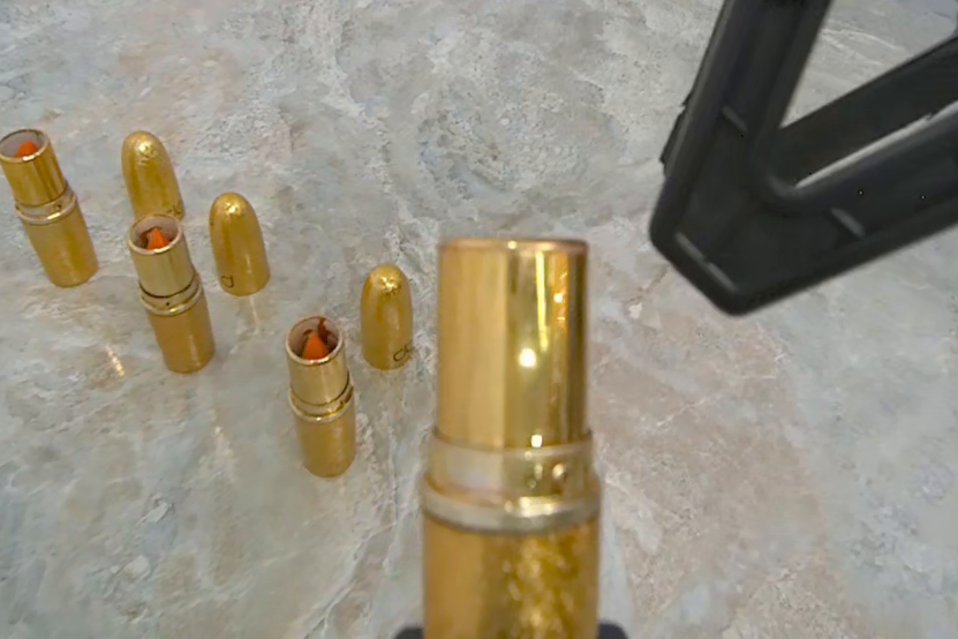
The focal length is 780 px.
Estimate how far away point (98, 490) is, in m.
0.248
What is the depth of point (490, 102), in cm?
40.2
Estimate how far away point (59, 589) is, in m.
0.227
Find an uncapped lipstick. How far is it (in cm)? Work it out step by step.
Pixel: (511, 589)
Opposite edges: (422, 559), (600, 559)
Apparent size = 600 - 422 = 178 px
True size ≈ 1.7 cm
Depth = focal length × true size / apparent size = 780 × 1.7 / 178 = 7.4 cm
